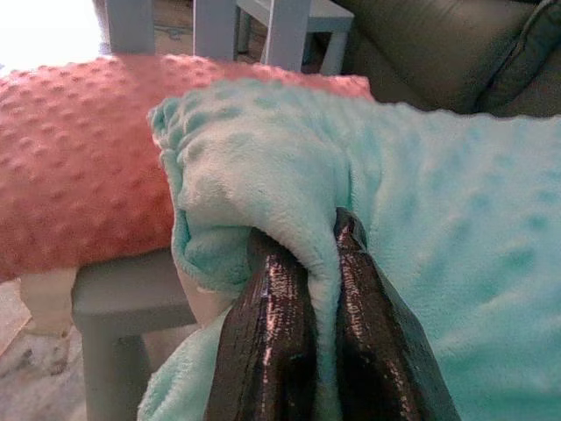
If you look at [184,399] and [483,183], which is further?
[483,183]

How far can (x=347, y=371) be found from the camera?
0.063m

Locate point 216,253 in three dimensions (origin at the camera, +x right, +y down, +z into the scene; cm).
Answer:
(-2.0, 1.3, 10.5)

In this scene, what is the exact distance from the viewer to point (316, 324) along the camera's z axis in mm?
67

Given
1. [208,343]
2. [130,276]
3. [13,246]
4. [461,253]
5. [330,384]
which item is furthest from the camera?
[130,276]

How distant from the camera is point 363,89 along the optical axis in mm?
458

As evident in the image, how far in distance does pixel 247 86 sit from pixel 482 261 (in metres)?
0.118

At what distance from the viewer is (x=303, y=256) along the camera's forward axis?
0.072 metres

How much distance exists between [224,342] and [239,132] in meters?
0.064

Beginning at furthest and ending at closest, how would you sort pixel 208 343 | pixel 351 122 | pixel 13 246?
1. pixel 13 246
2. pixel 351 122
3. pixel 208 343

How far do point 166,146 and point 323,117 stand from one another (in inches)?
2.72

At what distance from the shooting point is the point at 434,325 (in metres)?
0.095

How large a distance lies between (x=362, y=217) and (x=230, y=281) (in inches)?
1.80

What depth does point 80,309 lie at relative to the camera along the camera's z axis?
26.7cm

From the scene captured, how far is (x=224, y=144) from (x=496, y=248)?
0.090 m

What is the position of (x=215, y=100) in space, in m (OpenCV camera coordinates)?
(-0.029, -0.046, 0.150)

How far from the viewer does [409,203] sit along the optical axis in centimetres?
12.3

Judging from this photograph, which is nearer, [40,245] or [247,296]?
[247,296]

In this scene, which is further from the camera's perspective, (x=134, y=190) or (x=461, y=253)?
(x=134, y=190)

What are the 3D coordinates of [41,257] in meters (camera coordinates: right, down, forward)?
(-0.171, 0.034, 0.251)

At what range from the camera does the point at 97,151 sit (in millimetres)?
265

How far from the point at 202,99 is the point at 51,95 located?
0.223 metres

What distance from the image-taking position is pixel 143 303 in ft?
0.930
